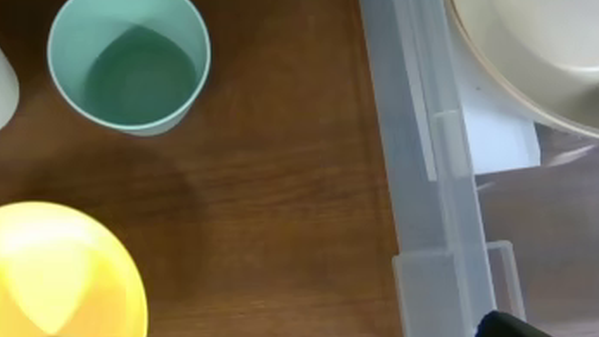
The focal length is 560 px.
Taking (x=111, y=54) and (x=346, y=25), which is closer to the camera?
(x=111, y=54)

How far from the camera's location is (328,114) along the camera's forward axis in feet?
1.171

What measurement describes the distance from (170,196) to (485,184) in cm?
19.4

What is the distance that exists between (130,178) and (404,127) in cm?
17.1

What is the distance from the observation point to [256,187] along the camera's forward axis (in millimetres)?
345

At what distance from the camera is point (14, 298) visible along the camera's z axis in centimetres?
31.1

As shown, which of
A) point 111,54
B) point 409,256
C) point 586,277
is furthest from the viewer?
point 586,277

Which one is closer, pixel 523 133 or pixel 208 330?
pixel 208 330

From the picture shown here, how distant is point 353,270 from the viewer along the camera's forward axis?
0.349 meters

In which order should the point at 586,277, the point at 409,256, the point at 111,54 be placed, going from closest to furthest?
the point at 111,54, the point at 409,256, the point at 586,277

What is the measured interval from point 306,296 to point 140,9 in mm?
192

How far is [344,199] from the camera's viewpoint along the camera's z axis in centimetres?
35.3

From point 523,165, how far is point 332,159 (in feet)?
0.386

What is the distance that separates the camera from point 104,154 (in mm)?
332

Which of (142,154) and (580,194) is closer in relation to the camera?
(142,154)

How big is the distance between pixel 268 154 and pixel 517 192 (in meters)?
0.154

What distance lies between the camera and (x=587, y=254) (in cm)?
37.2

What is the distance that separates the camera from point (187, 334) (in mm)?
329

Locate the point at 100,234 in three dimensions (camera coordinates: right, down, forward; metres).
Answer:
(-0.107, 0.036, 0.292)

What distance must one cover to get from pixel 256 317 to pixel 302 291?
0.104ft

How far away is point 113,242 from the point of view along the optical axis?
286 mm

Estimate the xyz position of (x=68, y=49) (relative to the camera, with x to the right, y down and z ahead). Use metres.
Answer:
(-0.118, -0.061, 0.271)

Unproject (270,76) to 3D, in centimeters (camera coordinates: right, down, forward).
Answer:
(-1.9, -5.8, 35.4)
